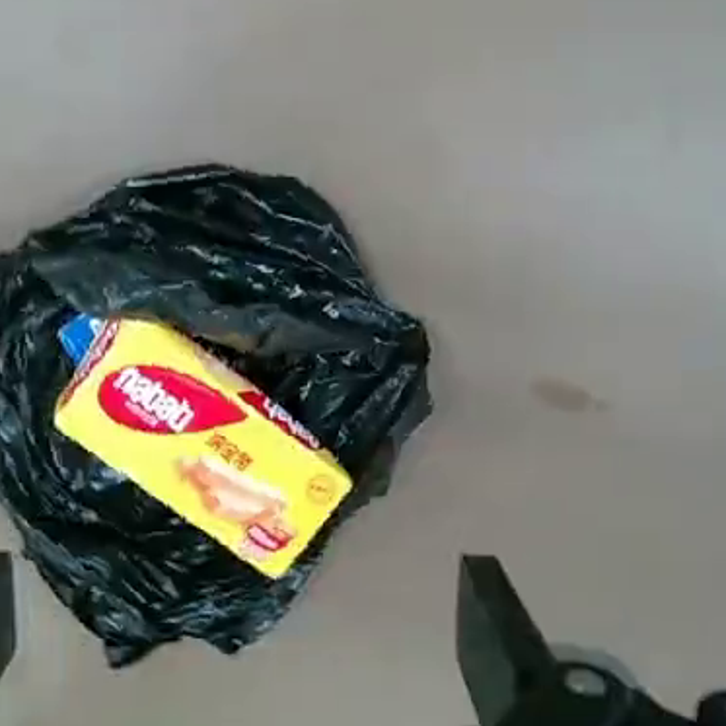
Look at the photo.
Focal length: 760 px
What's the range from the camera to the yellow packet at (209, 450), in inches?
21.0 inches
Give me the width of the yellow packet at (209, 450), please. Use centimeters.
10.4 centimeters
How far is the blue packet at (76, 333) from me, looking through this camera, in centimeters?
54.1 centimeters
